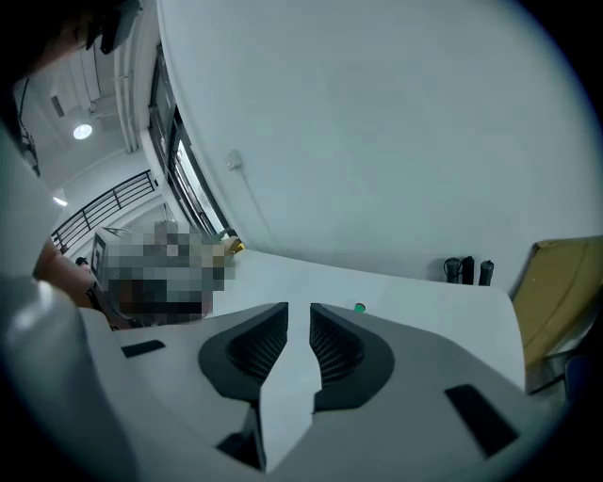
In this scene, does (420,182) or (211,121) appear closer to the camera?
(420,182)

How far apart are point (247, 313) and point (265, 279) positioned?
1.491 feet

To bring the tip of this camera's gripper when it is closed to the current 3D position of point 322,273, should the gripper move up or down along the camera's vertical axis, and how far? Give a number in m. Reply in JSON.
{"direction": "down", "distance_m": 0.054}

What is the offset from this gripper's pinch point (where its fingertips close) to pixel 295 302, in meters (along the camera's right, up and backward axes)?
(0.000, -0.122, -0.253)

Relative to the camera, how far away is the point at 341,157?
1.169 ft

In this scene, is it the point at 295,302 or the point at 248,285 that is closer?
the point at 295,302

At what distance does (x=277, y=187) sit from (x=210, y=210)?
1980 mm

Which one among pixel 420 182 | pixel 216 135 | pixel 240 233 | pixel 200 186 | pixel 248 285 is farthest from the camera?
pixel 200 186

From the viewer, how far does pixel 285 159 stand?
0.466m

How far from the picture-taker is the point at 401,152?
10.34 inches

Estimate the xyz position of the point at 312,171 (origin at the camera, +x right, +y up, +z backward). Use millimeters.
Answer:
(47, 213, -434)

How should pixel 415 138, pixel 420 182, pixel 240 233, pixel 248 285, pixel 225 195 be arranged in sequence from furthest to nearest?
pixel 240 233 → pixel 225 195 → pixel 248 285 → pixel 420 182 → pixel 415 138

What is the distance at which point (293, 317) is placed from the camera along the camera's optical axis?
1.047 feet

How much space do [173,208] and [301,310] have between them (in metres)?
4.707

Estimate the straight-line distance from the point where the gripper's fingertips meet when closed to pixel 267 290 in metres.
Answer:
0.380

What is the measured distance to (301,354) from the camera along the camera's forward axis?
234 millimetres

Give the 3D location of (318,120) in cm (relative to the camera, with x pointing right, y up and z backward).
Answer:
(5.9, 32.8, -32.7)

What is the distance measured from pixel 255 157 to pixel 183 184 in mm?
2563

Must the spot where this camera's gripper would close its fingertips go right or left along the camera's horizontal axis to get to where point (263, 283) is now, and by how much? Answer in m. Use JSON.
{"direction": "left", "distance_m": 0.118}

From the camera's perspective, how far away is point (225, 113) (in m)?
0.479

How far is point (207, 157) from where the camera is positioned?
2.428ft

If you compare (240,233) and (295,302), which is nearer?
(295,302)

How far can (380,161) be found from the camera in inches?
11.99

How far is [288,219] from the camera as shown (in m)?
0.629

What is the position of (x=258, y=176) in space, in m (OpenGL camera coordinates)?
(-0.174, 0.270, -0.588)

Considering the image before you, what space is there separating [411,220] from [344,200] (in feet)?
0.672

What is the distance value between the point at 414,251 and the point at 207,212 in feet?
8.698
